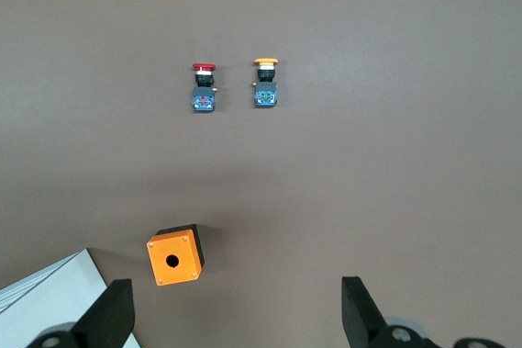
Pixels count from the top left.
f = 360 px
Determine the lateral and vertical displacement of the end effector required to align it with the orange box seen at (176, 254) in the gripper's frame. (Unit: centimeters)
Left 12.4 centimeters, down 15.2 centimeters.

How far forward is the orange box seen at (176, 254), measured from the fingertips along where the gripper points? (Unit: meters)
0.405 meters.

